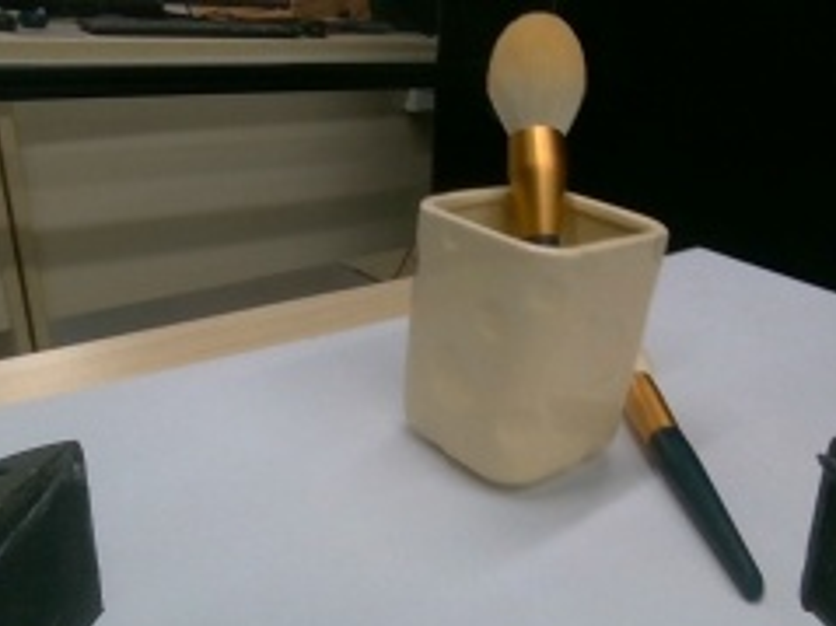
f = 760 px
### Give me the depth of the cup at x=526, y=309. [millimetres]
281 mm.

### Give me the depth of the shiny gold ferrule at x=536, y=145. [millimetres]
327 mm.

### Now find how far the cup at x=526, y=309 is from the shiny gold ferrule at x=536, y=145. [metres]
0.091 m.

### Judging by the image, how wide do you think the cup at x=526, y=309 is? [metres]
0.095 m.

